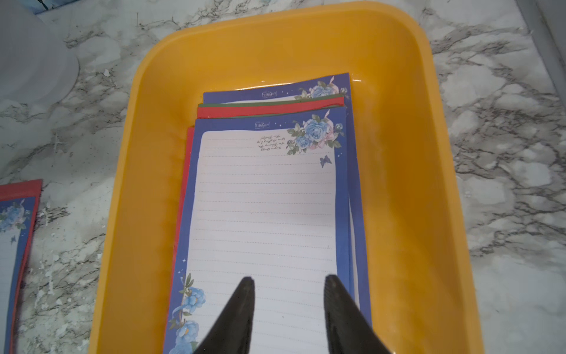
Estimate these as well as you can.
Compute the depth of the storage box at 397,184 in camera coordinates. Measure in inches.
Roughly 7.1 inches.
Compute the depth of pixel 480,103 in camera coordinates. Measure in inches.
Roughly 7.7 inches.
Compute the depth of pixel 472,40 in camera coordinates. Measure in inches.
Roughly 8.3 inches.
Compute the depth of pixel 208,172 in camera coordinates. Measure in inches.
Roughly 8.3 inches.
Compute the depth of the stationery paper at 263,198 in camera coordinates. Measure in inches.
Roughly 7.8 inches.
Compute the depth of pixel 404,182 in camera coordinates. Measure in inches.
Roughly 6.8 inches.
